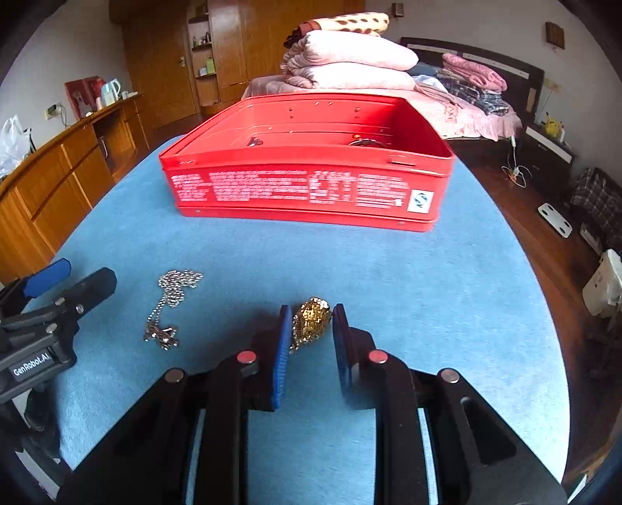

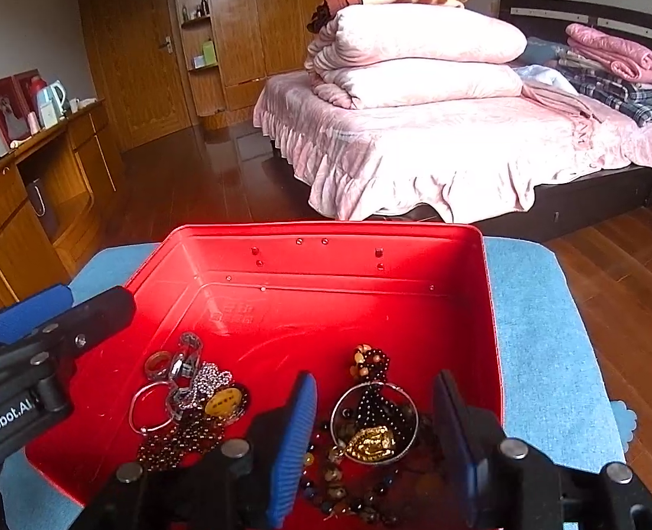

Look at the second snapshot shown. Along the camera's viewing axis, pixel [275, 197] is 1710 mm out.
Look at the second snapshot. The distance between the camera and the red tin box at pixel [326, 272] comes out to 287 mm.
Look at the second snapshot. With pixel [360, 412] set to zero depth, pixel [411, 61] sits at 718 mm.
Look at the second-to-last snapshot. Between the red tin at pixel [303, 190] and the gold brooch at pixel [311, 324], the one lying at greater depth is the red tin.
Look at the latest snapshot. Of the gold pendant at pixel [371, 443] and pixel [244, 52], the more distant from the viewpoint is pixel [244, 52].
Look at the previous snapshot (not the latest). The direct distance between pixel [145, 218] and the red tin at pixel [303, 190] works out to 187 mm.
